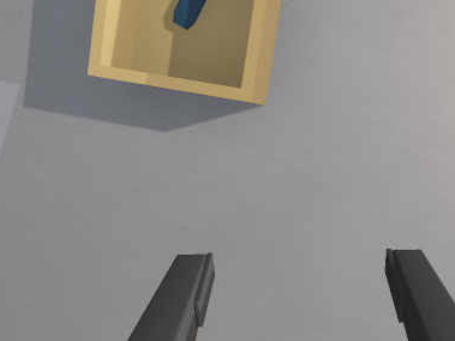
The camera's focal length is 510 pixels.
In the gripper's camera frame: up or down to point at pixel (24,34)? up
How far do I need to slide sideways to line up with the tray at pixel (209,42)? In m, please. left by 0.054 m
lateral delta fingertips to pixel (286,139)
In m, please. left by 0.006 m
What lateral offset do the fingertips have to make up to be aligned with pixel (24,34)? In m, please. left by 0.178 m
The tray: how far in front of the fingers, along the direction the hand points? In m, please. 0.232 m
